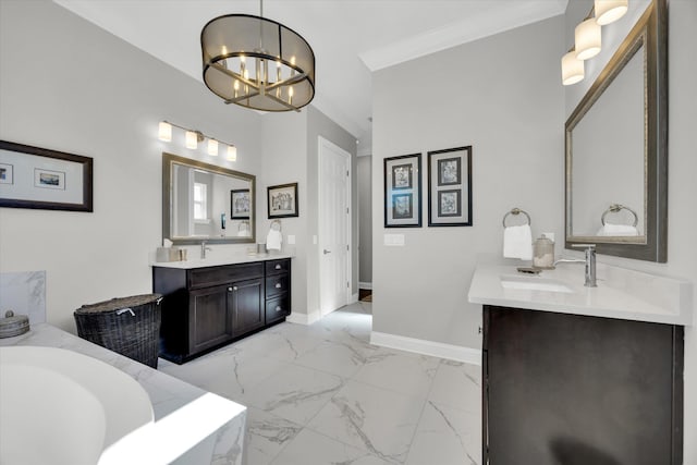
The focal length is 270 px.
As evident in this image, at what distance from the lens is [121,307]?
6.23 ft

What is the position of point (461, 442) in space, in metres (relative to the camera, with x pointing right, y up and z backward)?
(0.60, -1.12, -1.42)

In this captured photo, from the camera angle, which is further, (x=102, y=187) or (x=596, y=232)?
(x=102, y=187)

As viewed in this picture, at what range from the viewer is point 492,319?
3.30 feet

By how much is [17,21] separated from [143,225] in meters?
1.52

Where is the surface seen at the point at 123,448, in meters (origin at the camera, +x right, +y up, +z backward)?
(-0.51, -0.49, -0.60)

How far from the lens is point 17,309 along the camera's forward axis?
5.67 ft

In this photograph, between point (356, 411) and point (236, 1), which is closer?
point (356, 411)

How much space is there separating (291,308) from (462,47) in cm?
336

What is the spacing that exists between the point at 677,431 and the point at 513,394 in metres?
0.41

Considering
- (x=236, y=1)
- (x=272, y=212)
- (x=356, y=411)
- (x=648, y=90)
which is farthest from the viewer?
(x=272, y=212)

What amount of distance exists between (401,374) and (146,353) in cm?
199

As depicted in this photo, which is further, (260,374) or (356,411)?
(260,374)

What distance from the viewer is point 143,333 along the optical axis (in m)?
2.02

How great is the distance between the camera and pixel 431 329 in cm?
246

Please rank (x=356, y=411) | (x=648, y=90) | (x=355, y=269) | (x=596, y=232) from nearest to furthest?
(x=648, y=90)
(x=596, y=232)
(x=356, y=411)
(x=355, y=269)

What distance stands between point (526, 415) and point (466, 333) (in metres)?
1.42

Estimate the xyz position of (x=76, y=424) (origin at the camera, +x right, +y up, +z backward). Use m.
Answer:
(-0.85, -0.60, -0.83)

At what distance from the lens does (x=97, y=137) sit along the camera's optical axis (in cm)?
212

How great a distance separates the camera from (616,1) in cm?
106

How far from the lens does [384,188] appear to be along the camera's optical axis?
8.75 feet

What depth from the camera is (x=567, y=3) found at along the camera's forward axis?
1.96m

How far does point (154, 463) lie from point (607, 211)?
195 cm
